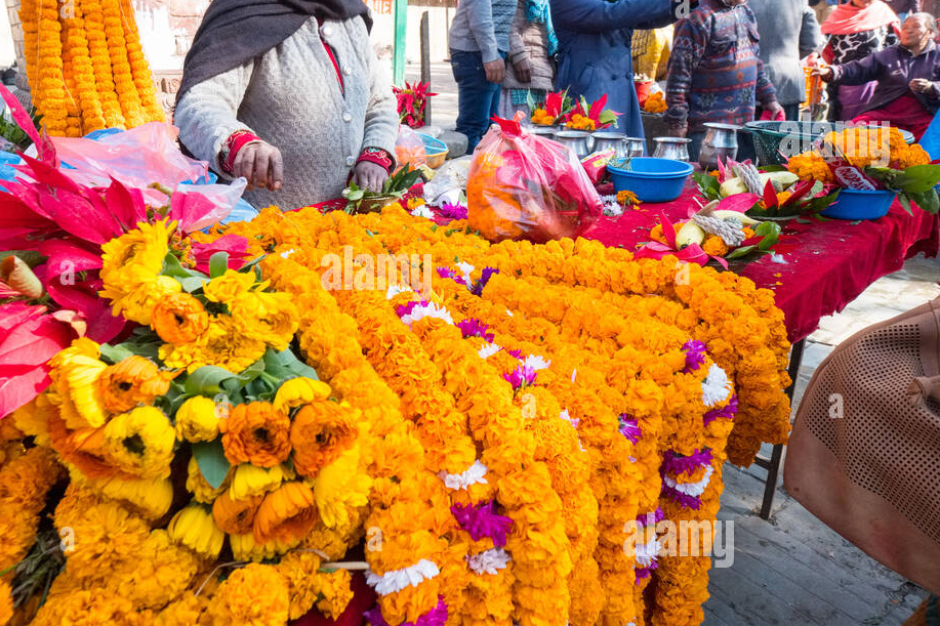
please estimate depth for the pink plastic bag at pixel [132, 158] Seen from the camera, the pink plastic bag at pixel [132, 158] lies at a depth of 6.0 feet.
